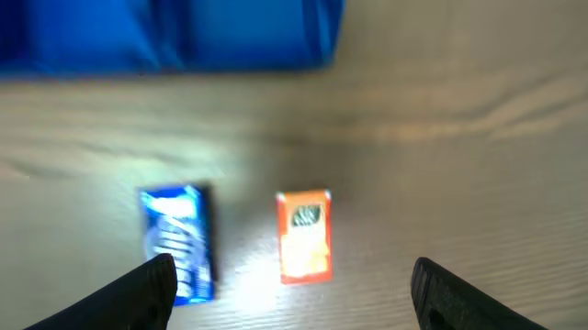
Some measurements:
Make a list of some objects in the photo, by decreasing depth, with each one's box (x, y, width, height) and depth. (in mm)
1. orange packet: [277, 190, 56, 94]; 208 mm
2. blue packet: [140, 185, 73, 121]; 193 mm
3. blue bin: [0, 0, 344, 75]; 193 mm

